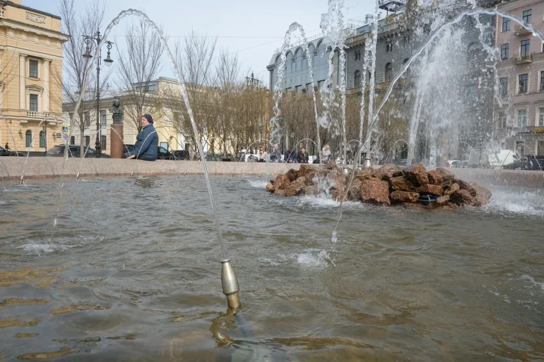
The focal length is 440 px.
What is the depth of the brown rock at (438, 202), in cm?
766.4
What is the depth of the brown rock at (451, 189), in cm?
796.9
